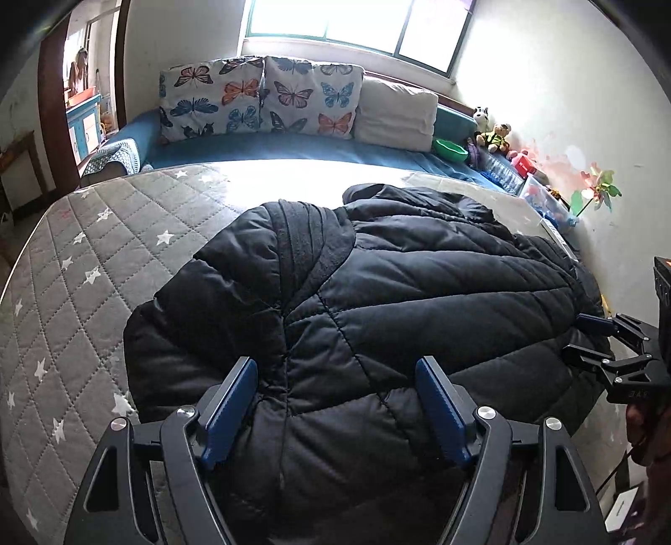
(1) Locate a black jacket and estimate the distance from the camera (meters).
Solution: [357, 302], 0.13 meters
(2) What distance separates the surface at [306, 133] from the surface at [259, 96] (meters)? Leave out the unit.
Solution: 0.43
